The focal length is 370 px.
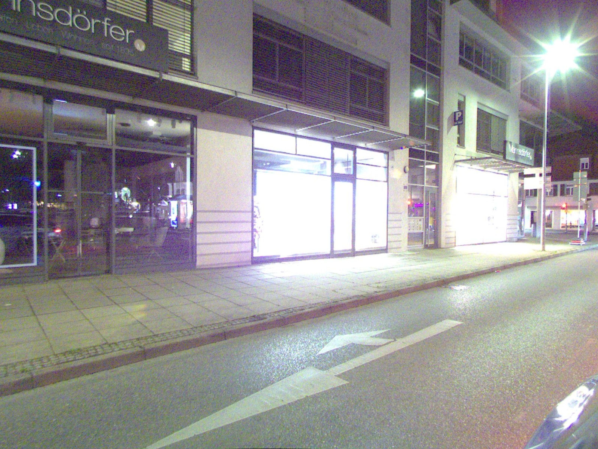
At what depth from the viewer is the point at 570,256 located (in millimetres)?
15314

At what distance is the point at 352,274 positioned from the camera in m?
8.74

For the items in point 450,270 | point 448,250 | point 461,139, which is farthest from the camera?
point 461,139

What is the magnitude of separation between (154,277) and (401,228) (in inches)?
385

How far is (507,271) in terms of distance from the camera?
34.6 ft

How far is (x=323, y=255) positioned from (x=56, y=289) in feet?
23.9

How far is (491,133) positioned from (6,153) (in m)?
22.5

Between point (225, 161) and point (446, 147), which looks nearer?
point (225, 161)

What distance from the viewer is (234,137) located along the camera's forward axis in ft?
30.2

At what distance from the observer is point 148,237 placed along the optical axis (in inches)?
348

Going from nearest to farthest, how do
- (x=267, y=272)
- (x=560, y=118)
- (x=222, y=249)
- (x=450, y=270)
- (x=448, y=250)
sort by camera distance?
(x=267, y=272) < (x=222, y=249) < (x=450, y=270) < (x=448, y=250) < (x=560, y=118)

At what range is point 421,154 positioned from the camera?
15.2 meters

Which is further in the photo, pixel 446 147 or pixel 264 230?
pixel 446 147

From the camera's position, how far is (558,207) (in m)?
46.8

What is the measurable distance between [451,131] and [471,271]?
8.74 metres

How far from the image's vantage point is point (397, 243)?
46.1 feet

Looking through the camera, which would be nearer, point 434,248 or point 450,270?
point 450,270

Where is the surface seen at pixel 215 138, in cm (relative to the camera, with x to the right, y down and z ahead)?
(-202, -200, 881)

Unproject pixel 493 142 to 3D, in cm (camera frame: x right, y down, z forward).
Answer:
(1005, -411, 2003)

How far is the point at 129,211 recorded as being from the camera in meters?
14.1

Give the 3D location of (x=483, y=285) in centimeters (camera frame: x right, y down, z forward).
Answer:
(402, 128, 851)

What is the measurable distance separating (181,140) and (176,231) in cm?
293

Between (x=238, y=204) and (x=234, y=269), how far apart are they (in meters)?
1.70
